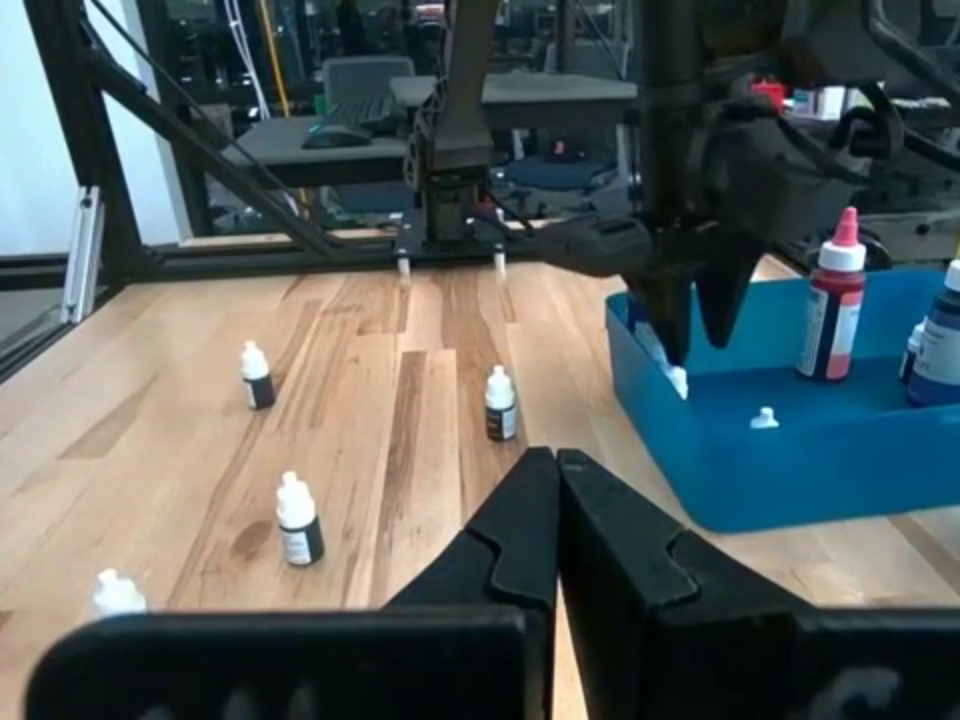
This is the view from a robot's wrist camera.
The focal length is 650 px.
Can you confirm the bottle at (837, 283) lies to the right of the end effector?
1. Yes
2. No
1
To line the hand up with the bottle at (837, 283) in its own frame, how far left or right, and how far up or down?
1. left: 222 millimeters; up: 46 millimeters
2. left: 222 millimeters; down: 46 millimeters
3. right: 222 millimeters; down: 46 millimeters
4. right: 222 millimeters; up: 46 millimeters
3
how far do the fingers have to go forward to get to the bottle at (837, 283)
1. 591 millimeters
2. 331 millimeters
2
